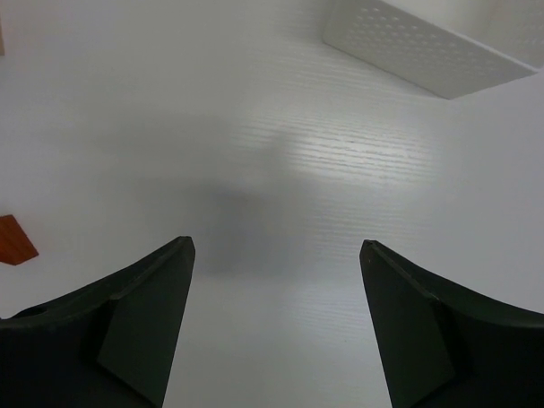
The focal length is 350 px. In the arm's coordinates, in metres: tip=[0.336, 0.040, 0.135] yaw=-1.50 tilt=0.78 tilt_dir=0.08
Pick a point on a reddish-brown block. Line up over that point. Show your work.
Reddish-brown block: pixel (10, 247)
Where the gripper would land: (277, 208)
Error right in the image ≈ -0.217 m
Error up in the image ≈ -0.029 m
Image right, in the arm's axes = (cos(yaw), sin(yaw)) = (cos(-1.50), sin(-1.50)) = (0.071, -0.997)
Image up, in the arm's axes = (-sin(yaw), cos(yaw)) = (0.997, 0.071)
Move = error right × image right + error up × image up = -0.217 × (0.071, -0.997) + (-0.029) × (0.997, 0.071) = (-0.044, 0.214) m
Goal = tip + move = (0.336, 0.040) + (-0.044, 0.214) = (0.292, 0.254) m
Length of the move = √((-0.044)² + 0.214²) = 0.218 m
Lined up already (within 0.02 m)? 0.218 ≥ 0.02, so no
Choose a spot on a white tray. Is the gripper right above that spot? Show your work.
White tray: pixel (458, 36)
Where the gripper would land: (277, 208)
Error right in the image ≈ 0.099 m
Error up in the image ≈ 0.104 m
Image right, in the arm's axes = (cos(yaw), sin(yaw)) = (cos(-1.50), sin(-1.50)) = (0.071, -0.997)
Image up, in the arm's axes = (-sin(yaw), cos(yaw)) = (0.997, 0.071)
Move = error right × image right + error up × image up = 0.099 × (0.071, -0.997) + 0.104 × (0.997, 0.071) = (0.111, -0.091) m
Goal = tip + move = (0.336, 0.040) + (0.111, -0.091) = (0.447, -0.051) m
Length of the move = √(0.111² + (-0.091)²) = 0.144 m
Lined up (within 0.02 m)? 0.144 ≥ 0.02, so no
